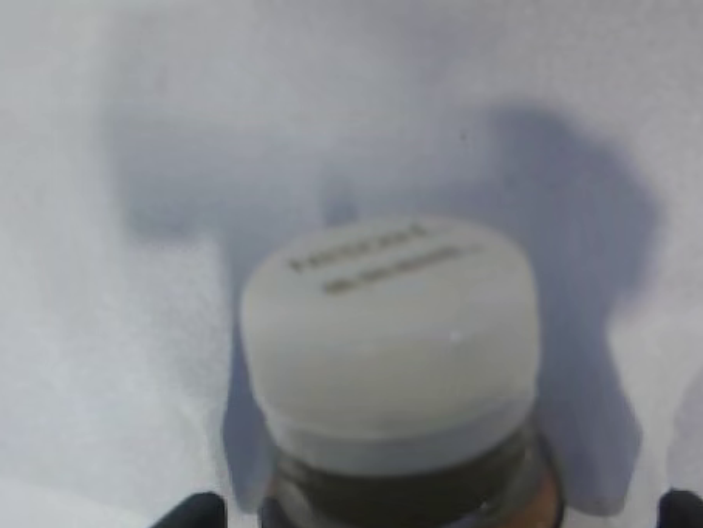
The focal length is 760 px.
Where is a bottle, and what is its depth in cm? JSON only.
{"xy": [414, 504], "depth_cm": 7.9}
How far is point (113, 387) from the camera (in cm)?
11.8
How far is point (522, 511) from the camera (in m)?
0.084
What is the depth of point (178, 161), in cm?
10.0
